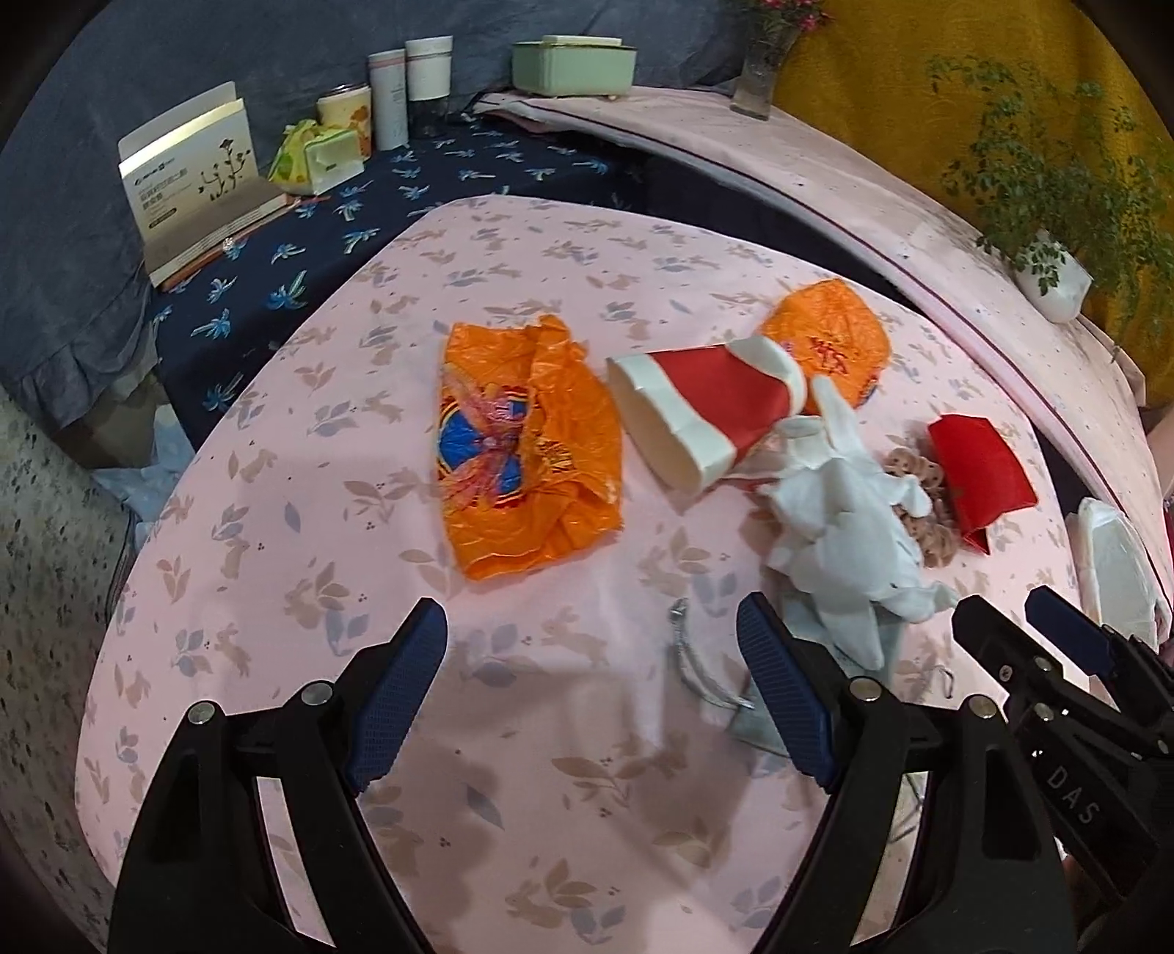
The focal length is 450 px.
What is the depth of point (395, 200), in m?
0.43
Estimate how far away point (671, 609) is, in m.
0.19
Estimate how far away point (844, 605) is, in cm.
16.1
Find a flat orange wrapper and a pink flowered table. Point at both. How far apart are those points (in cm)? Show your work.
Flat orange wrapper: at (522, 455), depth: about 21.0 cm
Pink flowered table: at (308, 528), depth: about 19.3 cm
Gap in the image plane: about 11.4 cm
Depth gap = 21.0 - 19.3 = 1.7 cm
Straight-line distance = sqrt(gap in the image plane^2 + depth gap^2) = sqrt(11.4^2 + 1.7^2) = 11.5 cm
